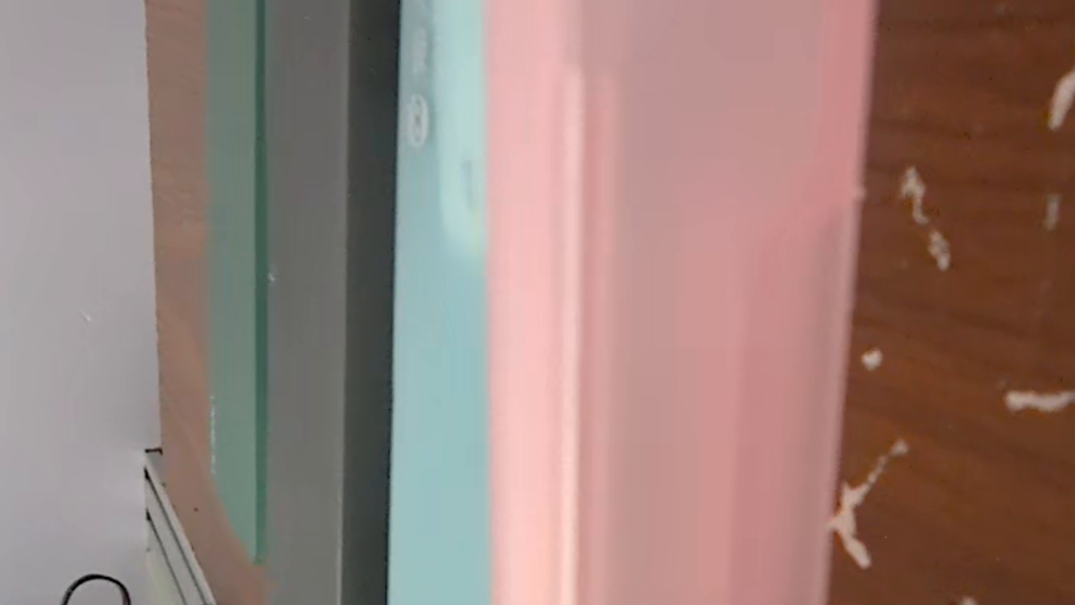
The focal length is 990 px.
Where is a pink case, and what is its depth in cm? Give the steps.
Pixel: (641, 479)
Opposite edges: (491, 385), (842, 392)
Size in the image = sqrt((842 - 491)^2 + (392 - 385)^2) = 351 px
Actual size ≈ 1.9 cm
Depth = focal length * actual size / size in the image = 990 * 1.9 / 351 = 5.4 cm
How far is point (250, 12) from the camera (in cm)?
27.5
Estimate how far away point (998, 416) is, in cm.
10.8
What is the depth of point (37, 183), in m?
0.642
